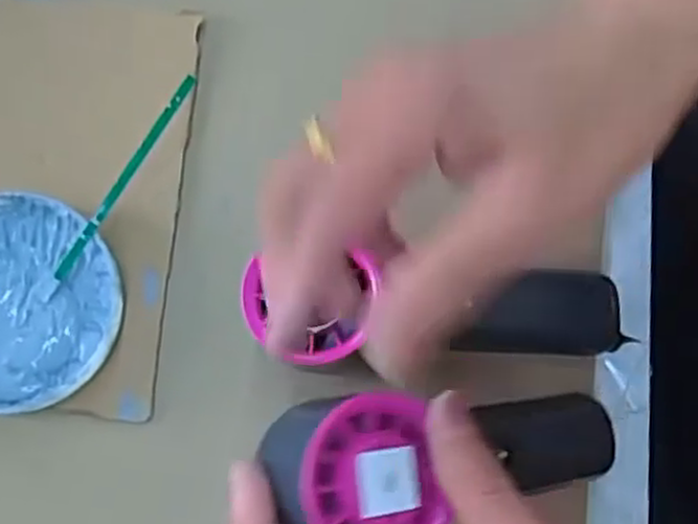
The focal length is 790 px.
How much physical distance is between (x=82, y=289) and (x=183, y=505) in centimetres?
11.2

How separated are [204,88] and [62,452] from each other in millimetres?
189

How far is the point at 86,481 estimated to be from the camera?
0.353 m

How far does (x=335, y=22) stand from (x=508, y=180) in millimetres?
218

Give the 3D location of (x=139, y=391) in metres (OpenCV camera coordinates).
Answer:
(-0.096, 0.060, 0.352)

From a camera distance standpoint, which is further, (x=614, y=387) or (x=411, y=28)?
(x=411, y=28)

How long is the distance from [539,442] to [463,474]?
0.234 feet

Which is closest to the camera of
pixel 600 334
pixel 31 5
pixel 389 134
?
pixel 389 134

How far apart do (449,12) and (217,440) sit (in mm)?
247

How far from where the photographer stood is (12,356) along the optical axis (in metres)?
0.346

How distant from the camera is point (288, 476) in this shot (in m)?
0.266

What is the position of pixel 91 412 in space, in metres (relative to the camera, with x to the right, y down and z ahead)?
(-0.118, 0.069, 0.351)

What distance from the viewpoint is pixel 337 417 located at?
0.827 ft

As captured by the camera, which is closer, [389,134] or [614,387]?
[389,134]

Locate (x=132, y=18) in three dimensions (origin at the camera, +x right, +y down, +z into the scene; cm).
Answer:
(-10.9, -12.2, 39.5)

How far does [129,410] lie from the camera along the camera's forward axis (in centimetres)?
35.0

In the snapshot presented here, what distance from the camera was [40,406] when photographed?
34.4cm

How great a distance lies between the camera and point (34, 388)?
0.346m

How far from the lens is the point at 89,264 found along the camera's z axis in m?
0.363

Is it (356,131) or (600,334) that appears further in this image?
(600,334)

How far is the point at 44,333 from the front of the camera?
0.350 meters

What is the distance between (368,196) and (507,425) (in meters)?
0.125

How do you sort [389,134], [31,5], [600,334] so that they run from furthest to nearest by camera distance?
[31,5]
[600,334]
[389,134]
